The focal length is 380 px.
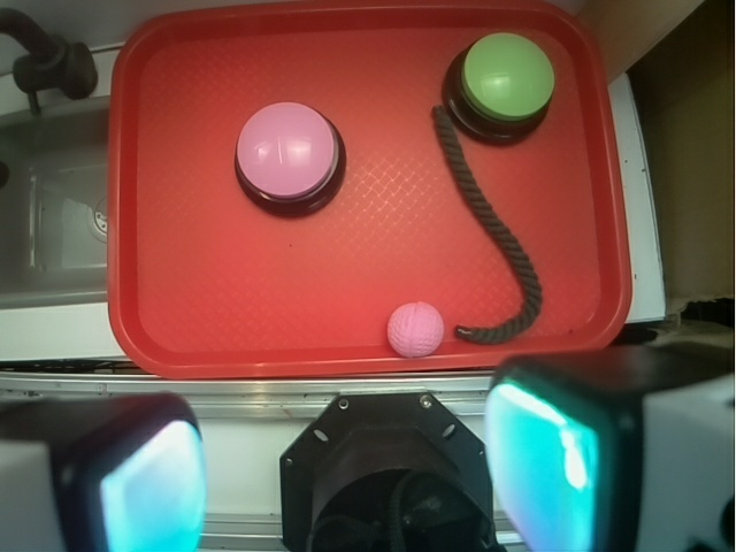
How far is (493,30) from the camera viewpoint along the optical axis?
313 mm

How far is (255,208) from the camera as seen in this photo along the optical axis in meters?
0.299

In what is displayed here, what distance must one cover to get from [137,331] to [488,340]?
0.270m

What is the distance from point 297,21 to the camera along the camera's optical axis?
0.996ft

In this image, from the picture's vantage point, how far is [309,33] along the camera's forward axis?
0.311m

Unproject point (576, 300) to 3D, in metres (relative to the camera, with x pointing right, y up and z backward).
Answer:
(0.184, -0.016, -0.300)

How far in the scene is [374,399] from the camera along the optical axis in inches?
10.57

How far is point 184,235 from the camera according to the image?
297 millimetres

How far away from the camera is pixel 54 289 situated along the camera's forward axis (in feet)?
0.961

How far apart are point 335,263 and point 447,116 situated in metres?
0.149

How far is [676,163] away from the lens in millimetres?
295

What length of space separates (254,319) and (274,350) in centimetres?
2.8

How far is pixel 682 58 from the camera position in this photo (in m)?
0.273

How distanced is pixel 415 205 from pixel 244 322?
163 millimetres

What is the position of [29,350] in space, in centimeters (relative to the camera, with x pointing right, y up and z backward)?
(-26.1, -5.6, -28.9)

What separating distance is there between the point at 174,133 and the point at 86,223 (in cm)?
10.2

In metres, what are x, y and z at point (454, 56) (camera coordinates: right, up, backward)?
(0.089, 0.190, -0.311)

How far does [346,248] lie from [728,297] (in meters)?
0.290
